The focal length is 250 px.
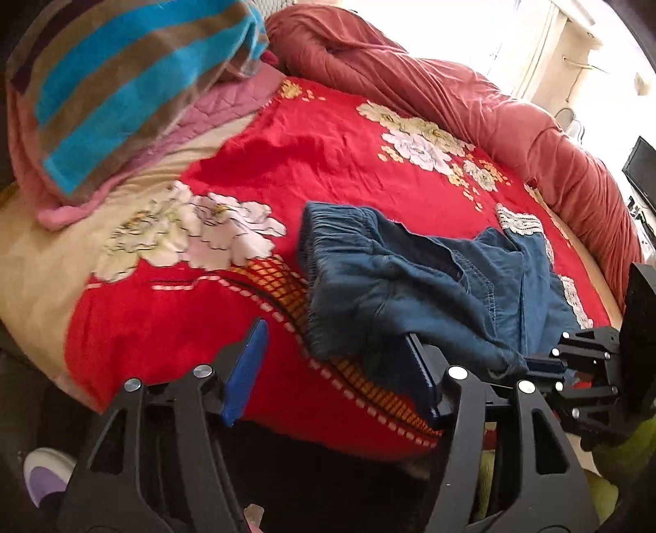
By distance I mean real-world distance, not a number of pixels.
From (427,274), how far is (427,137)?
20.84 inches

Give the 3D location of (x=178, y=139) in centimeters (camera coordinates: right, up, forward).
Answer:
(-21.9, 18.1, 29.3)

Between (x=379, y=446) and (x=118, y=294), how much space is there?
206mm

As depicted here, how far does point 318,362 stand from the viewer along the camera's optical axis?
0.477ft

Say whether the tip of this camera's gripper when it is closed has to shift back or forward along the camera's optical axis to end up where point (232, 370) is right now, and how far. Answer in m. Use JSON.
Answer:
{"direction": "back", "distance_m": 0.055}

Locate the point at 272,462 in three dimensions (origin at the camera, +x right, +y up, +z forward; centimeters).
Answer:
(-2.9, -10.9, 10.2)

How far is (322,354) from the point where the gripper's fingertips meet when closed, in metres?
0.024

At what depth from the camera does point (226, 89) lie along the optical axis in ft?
1.202

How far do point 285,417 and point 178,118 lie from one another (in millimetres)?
340

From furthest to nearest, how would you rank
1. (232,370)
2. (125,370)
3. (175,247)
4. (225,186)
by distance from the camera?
(225,186)
(175,247)
(125,370)
(232,370)

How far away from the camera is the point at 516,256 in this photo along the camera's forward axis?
0.768 feet

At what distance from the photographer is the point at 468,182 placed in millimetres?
425

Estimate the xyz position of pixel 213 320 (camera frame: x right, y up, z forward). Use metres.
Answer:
(-0.072, -0.037, 0.146)

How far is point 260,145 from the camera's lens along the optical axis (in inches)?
11.02

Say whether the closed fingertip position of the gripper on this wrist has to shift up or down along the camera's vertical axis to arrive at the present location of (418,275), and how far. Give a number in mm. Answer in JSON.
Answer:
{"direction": "up", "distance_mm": 27}

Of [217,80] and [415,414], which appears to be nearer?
[415,414]

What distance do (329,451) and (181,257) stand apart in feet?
0.570

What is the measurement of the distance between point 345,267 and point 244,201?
14.1 cm

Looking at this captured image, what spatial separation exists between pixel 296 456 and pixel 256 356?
2.90 inches

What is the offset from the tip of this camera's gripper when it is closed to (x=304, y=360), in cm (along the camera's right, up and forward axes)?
(-1.3, -2.4, 1.3)

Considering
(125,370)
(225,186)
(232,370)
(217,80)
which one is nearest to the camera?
(232,370)

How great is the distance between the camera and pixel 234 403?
6.9 centimetres

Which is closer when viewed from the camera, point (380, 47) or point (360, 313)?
point (360, 313)

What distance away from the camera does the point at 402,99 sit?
0.592 metres

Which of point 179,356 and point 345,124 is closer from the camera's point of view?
point 179,356

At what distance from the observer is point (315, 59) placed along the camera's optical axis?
0.540 m

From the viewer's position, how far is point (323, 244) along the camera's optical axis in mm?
156
